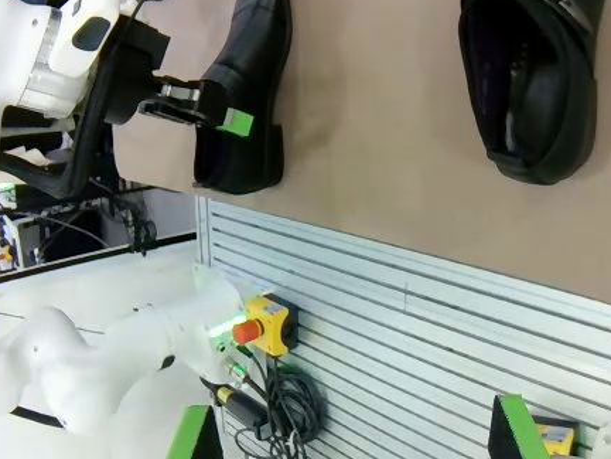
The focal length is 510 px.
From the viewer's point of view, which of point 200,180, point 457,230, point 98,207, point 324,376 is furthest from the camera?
point 98,207

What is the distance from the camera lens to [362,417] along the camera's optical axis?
779 millimetres

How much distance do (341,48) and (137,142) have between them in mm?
502

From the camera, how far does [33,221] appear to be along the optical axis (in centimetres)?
339.8

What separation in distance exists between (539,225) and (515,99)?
107 mm

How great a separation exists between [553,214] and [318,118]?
0.270 meters

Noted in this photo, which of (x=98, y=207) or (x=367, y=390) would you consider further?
(x=98, y=207)

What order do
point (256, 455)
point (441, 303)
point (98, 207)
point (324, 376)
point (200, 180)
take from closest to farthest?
point (200, 180) < point (441, 303) < point (324, 376) < point (256, 455) < point (98, 207)

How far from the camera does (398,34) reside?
0.444 metres

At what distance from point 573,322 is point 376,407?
14.11 inches

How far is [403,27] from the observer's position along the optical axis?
438 millimetres

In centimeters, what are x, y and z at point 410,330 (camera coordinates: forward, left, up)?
(67.5, -14.2, -13.7)

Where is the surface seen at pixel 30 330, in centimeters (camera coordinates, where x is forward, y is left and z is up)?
(73.6, 44.7, -15.5)

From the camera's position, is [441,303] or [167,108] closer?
[167,108]

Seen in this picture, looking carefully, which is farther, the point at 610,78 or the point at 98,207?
the point at 98,207

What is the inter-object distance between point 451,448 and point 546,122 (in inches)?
20.07

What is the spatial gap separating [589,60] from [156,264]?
1139 millimetres

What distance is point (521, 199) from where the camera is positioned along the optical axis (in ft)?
1.270

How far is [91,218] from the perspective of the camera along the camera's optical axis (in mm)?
3642

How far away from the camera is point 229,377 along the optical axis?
3.130ft

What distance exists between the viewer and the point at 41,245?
3.388 meters

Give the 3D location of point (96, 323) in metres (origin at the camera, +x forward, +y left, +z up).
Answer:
(1.115, 0.488, -0.211)

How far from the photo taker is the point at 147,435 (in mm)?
1395
